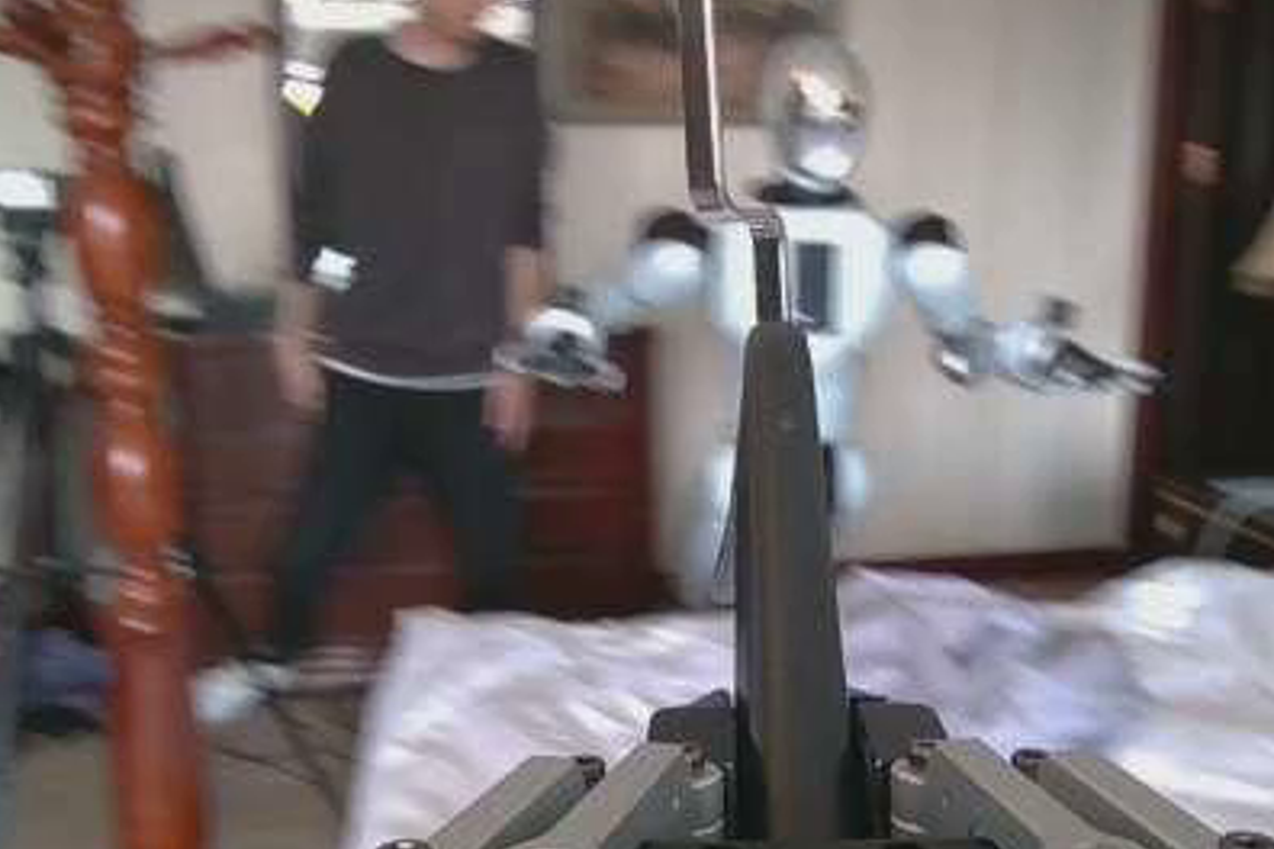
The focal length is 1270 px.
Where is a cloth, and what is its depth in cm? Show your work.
Position in the image: (423, 175)
Endpoints: (413, 375), (425, 70)
Apparent span = √((425 - 413)² + (375 - 70)²) = 305 px
Real span ≈ 55.8 cm
Depth = focal length · real span / apparent span = 1270 · 55.8 / 305 = 232.3 cm
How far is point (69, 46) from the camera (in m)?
1.105
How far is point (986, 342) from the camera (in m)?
2.064
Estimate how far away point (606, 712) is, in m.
1.493
